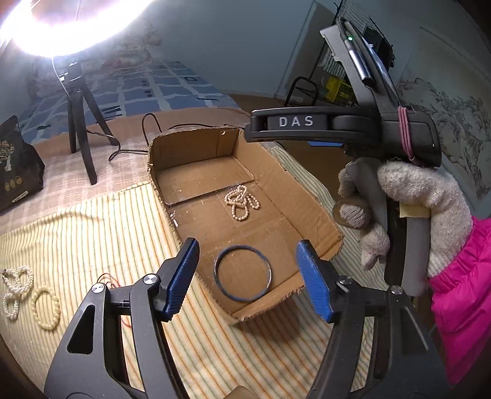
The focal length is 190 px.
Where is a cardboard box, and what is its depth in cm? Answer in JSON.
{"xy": [193, 166], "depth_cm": 31.1}
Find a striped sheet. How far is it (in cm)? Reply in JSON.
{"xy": [120, 234], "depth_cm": 19.8}
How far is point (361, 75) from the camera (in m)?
0.082
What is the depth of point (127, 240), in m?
0.197
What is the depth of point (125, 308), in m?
0.058
